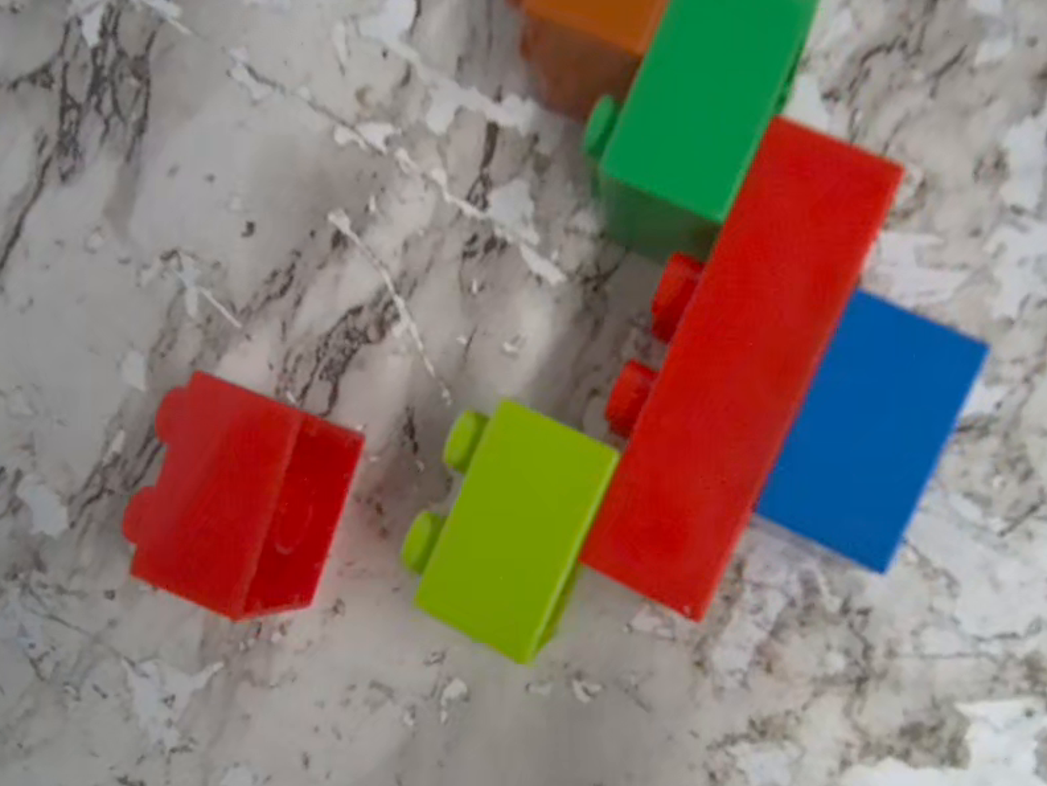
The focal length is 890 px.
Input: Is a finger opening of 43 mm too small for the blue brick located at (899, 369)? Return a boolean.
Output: false
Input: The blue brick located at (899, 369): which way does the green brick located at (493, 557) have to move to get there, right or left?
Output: right
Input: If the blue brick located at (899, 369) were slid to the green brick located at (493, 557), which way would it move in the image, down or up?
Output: down
